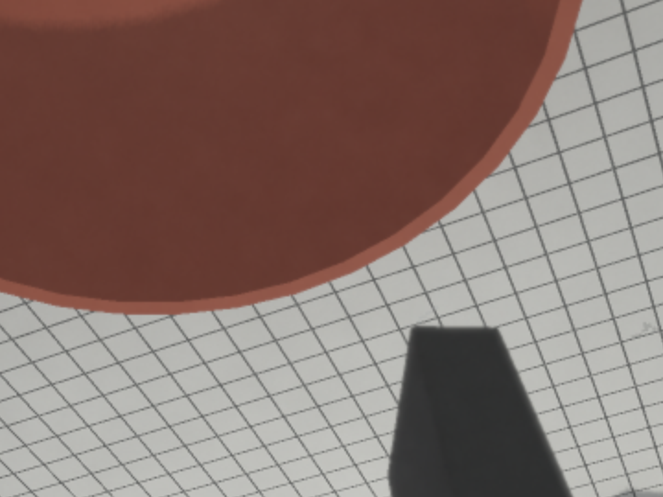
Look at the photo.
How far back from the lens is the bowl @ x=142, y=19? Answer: ~180 millimeters.
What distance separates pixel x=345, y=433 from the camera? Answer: ~266 millimeters.
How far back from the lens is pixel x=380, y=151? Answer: ~183 millimeters.
